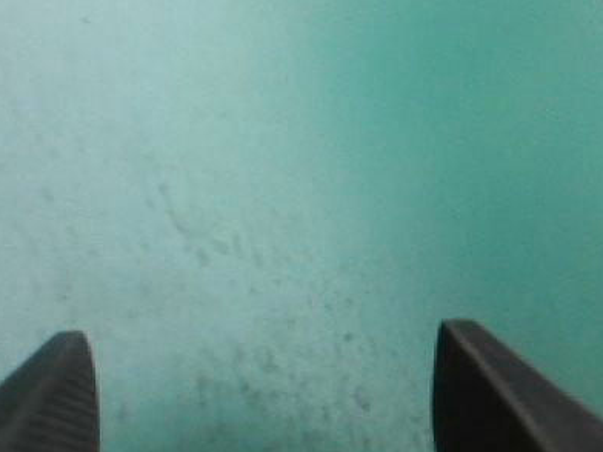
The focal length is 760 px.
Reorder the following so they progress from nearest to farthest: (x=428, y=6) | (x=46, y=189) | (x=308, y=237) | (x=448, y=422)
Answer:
(x=448, y=422), (x=46, y=189), (x=308, y=237), (x=428, y=6)

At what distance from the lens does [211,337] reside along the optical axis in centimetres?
27.4

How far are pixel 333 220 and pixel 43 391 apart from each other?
0.861 ft

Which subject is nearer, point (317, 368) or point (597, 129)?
point (317, 368)

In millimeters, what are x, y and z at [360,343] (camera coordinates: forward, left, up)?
(331, -25, -50)

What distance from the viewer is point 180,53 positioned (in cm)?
32.6

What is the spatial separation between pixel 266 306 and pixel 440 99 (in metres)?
0.24

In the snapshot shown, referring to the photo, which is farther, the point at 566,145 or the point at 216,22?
the point at 566,145

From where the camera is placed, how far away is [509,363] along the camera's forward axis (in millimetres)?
104

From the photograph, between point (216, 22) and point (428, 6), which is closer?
point (216, 22)

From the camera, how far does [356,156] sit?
388mm

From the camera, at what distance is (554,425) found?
0.290 feet

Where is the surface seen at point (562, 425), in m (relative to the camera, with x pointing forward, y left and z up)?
(0.088, -0.029, -0.022)

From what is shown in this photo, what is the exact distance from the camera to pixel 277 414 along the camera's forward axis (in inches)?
11.07

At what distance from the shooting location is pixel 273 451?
0.27 metres

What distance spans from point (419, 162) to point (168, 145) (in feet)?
0.58

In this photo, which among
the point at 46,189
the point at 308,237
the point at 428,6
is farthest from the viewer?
the point at 428,6

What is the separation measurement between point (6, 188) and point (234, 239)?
9.4cm

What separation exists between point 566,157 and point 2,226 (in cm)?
45.8

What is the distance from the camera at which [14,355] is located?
219 mm

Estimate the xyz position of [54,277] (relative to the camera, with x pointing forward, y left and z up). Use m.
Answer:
(0.239, 0.078, -0.016)

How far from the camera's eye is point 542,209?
514 mm
